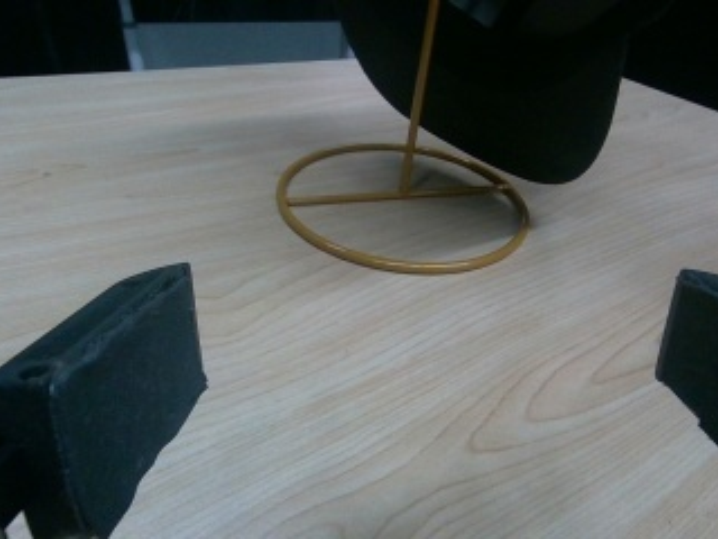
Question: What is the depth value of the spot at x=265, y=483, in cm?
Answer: 15.8 centimeters

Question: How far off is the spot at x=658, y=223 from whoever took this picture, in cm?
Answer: 31.6 centimeters

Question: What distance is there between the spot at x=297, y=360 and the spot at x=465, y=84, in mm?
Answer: 171 millimeters

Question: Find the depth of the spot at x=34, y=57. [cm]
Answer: 143.0 centimeters

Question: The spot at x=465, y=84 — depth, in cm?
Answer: 26.0 centimeters

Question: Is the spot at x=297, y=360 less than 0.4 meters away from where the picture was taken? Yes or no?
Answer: Yes

